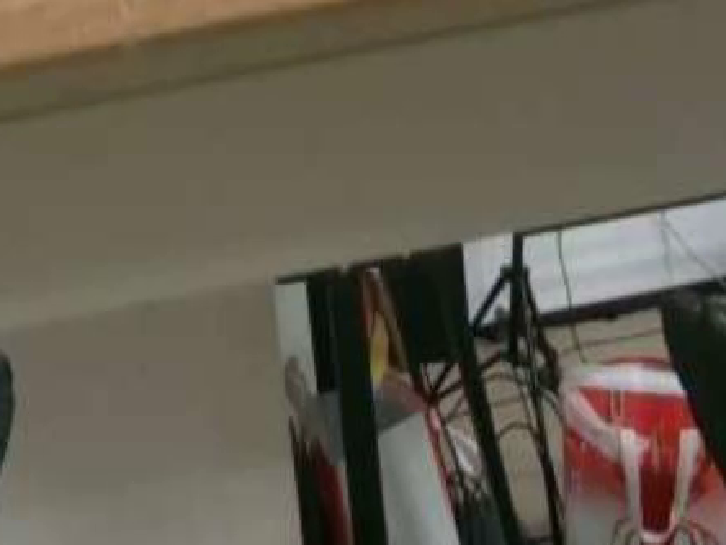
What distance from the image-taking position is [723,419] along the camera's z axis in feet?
0.363

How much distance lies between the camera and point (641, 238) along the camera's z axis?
10.170 feet

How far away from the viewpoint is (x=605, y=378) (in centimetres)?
142.2

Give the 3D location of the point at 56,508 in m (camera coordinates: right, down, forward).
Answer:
(-0.323, 0.188, 0.813)

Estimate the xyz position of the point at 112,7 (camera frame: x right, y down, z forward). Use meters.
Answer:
(-0.043, -0.034, 0.132)

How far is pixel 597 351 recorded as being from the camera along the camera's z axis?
9.171 ft

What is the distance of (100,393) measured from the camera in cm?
80.7

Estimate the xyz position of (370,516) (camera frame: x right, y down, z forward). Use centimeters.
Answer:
(0.9, 22.8, 100.0)

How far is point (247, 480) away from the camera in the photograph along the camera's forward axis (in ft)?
2.768

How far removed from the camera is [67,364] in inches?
31.41

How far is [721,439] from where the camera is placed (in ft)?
0.369

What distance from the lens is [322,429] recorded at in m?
1.136
